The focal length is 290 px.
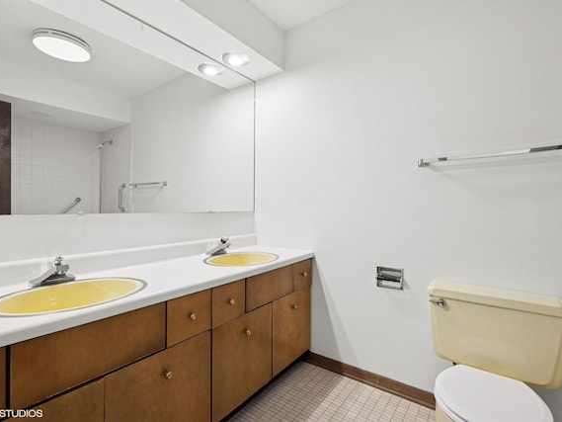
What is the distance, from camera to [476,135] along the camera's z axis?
4.98 feet

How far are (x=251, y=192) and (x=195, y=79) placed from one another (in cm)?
92

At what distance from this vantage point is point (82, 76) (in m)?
1.43

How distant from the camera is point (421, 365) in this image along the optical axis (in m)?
1.67

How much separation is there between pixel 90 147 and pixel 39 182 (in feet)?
0.92

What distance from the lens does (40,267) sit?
4.20ft

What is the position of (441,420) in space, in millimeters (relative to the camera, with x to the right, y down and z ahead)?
(610, 794, 1105)

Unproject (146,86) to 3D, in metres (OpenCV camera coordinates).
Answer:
(-0.80, -0.74, 1.71)

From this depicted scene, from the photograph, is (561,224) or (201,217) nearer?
(561,224)

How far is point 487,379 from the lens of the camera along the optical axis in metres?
1.22

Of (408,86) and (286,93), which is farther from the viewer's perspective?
(286,93)

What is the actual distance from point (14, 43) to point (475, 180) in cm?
224

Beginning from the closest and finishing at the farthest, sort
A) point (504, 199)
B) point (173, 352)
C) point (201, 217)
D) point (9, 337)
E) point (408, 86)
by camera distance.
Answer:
1. point (9, 337)
2. point (173, 352)
3. point (504, 199)
4. point (408, 86)
5. point (201, 217)

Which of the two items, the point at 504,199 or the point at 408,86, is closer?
the point at 504,199

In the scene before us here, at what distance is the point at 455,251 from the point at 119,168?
6.22ft

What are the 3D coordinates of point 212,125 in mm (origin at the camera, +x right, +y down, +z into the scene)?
(-524, -659, 2212)

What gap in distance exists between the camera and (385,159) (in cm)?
179

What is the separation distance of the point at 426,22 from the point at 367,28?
351mm

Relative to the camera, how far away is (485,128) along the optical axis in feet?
4.91

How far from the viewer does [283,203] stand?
2.22 meters

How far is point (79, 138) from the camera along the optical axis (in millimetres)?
1426

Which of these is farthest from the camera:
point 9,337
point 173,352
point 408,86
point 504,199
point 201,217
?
point 201,217

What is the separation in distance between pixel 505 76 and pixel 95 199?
217 centimetres
